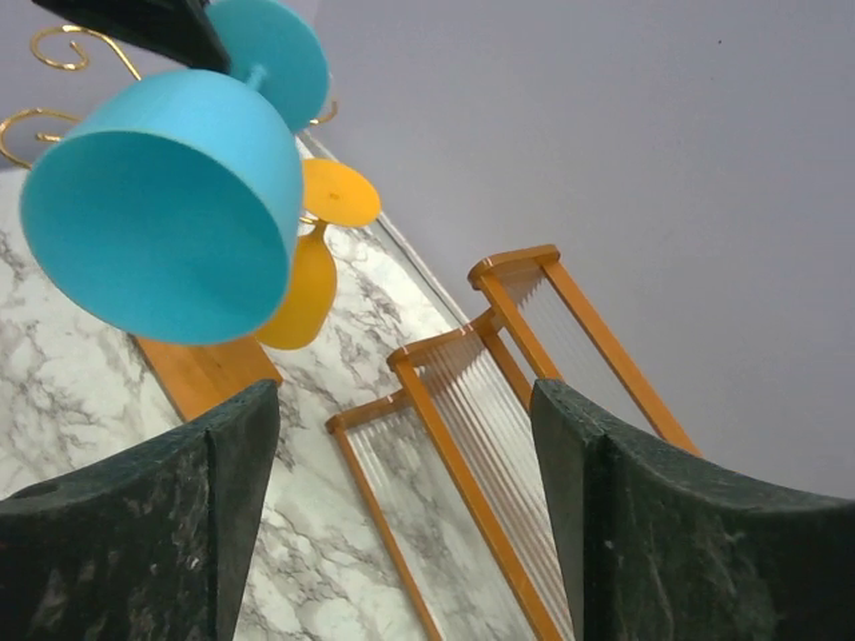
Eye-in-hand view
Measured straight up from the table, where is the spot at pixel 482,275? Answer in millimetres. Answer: 296
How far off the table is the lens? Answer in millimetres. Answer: 608
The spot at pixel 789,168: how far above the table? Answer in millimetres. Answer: 451
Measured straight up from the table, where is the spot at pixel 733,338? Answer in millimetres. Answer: 297
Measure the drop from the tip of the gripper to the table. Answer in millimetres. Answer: 484
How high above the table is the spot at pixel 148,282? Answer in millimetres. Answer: 445
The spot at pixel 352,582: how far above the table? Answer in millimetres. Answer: 0
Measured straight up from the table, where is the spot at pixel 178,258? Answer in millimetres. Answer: 449
